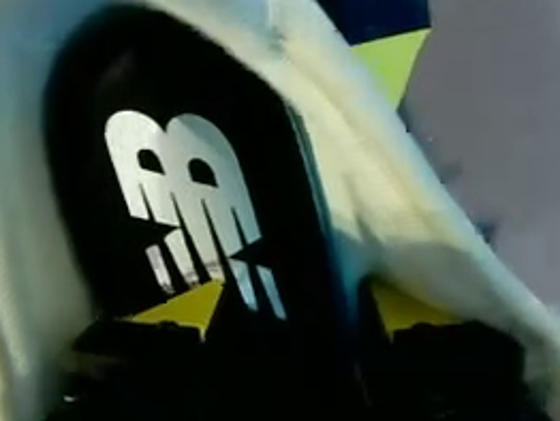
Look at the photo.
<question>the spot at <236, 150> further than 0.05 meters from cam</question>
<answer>Yes</answer>
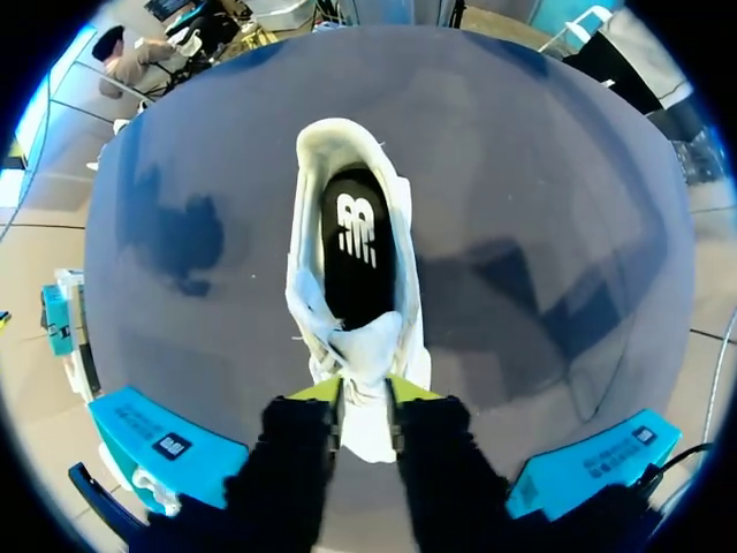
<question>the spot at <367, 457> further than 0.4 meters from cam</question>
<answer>No</answer>
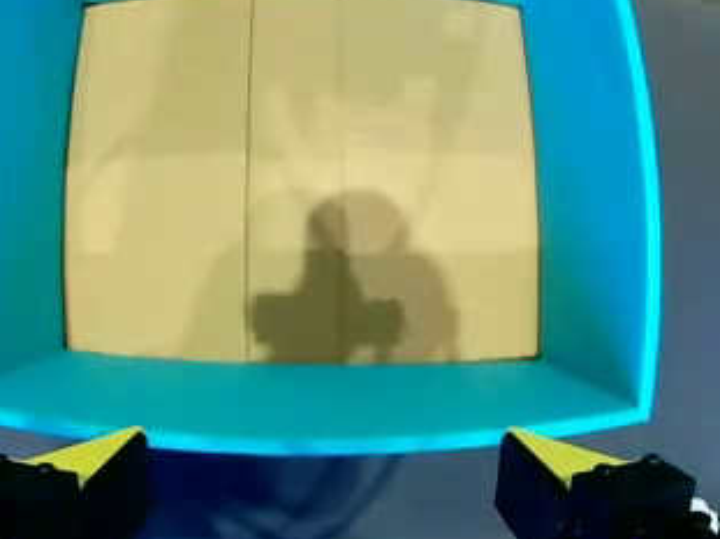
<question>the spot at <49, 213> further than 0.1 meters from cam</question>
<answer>Yes</answer>
